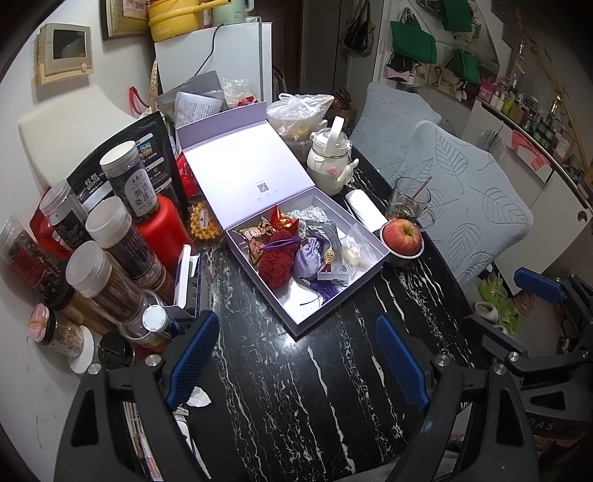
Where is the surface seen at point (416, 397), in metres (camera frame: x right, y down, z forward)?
(0.046, 0.055, 0.064)

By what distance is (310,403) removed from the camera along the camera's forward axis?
0.30 meters

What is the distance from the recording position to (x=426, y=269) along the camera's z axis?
44.6 cm

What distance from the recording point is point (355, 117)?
209.4 centimetres

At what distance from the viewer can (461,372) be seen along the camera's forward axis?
0.06 metres

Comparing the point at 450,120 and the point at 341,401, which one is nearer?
the point at 341,401

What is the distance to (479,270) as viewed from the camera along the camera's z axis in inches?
18.28

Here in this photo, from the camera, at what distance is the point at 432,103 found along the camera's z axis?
1.64m

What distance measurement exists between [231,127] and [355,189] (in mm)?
358

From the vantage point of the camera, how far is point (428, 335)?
0.36 m

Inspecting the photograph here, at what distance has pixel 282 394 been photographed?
0.997ft

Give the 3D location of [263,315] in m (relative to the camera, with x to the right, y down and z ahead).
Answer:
(-0.055, 0.112, 0.383)

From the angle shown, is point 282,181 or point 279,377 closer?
point 279,377

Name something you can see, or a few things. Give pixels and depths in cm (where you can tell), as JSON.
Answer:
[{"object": "bowl", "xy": [404, 258], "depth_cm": 39.7}, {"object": "glass mug", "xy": [408, 204]}, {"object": "open lavender box", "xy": [297, 319]}, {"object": "small lilac satin pouch", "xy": [310, 258], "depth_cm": 39.2}, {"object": "white teapot", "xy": [330, 163], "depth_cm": 47.4}, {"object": "red canister", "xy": [163, 230], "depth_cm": 31.3}]

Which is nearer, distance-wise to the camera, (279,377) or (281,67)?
(279,377)

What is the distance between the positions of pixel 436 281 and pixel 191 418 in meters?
0.54

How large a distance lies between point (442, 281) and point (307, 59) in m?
3.88

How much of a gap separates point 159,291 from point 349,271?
13.20 inches
